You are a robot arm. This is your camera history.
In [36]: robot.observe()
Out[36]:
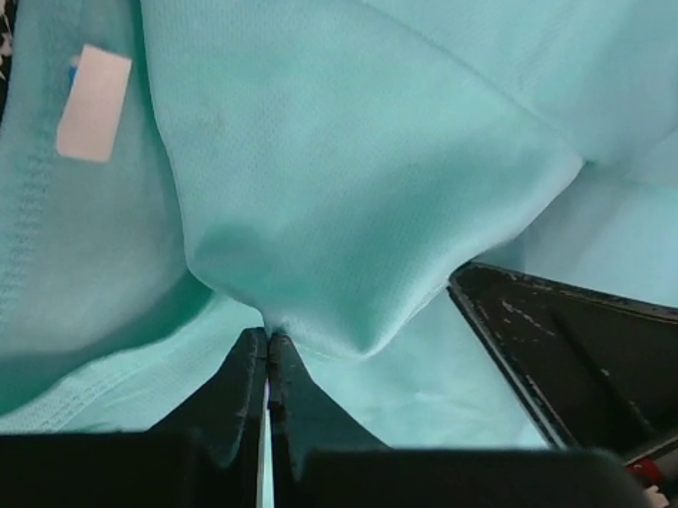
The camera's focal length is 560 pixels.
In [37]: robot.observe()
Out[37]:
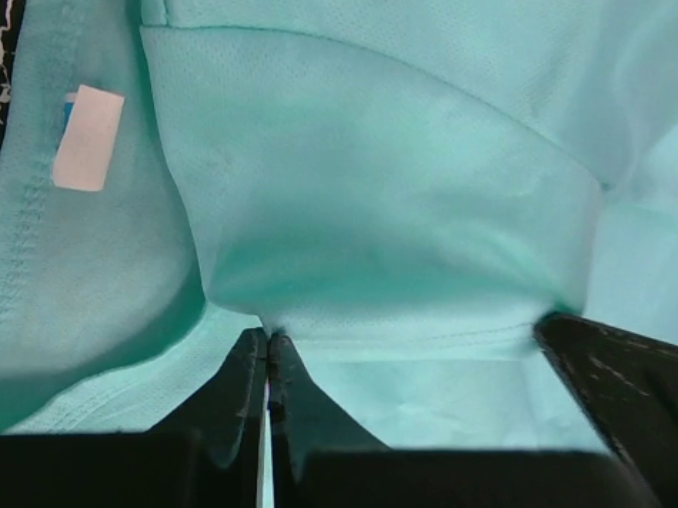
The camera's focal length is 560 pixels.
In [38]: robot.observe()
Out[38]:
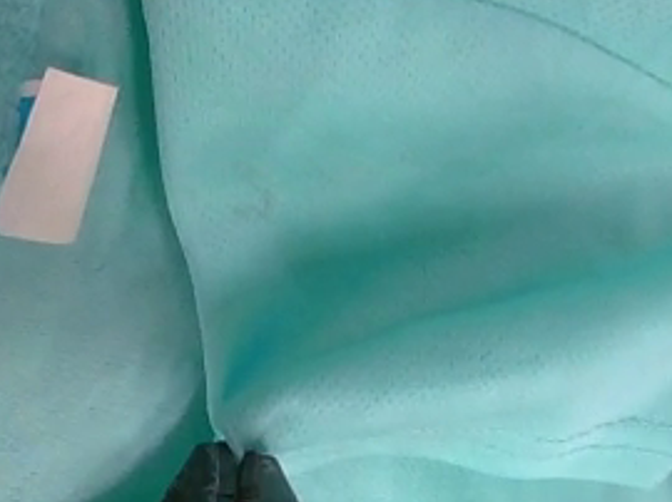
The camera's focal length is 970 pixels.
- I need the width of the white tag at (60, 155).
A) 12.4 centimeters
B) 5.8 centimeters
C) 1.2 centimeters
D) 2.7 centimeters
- C
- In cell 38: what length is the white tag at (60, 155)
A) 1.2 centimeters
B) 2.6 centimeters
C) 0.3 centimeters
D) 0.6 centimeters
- B
